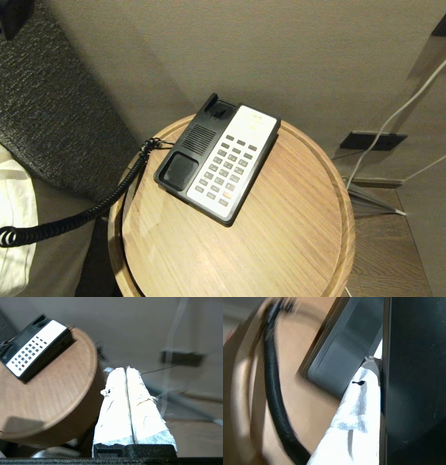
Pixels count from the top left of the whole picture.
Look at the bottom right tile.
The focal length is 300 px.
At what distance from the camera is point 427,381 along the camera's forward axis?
8.9 centimetres

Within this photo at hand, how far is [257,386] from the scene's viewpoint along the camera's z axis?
1.182 feet

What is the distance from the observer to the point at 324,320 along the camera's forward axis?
0.419 meters

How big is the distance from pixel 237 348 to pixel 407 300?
1.012ft

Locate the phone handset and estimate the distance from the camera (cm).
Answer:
(432, 330), 8.6 cm

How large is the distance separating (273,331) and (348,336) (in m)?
0.091

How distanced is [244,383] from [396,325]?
29.1cm

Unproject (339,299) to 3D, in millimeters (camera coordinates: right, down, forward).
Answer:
(8, -116, 428)

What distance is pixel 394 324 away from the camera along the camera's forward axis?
3.51 inches

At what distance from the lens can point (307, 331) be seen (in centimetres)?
40.6

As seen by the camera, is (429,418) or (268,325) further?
(268,325)

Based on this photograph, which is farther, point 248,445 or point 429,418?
point 248,445

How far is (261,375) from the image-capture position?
1.195ft

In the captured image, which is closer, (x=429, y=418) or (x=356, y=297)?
(x=429, y=418)

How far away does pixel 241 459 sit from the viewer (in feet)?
1.138

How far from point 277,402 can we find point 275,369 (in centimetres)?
3.9

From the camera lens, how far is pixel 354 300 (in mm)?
403

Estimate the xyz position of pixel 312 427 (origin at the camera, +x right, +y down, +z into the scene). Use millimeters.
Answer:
(-26, 60, 393)
